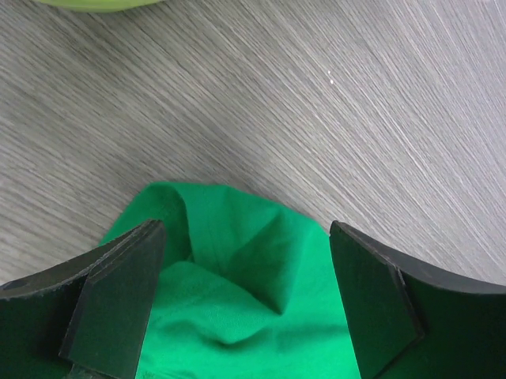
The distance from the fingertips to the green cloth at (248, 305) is 42 millimetres.
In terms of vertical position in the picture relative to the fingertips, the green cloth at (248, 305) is further down.
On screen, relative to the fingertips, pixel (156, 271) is lower.
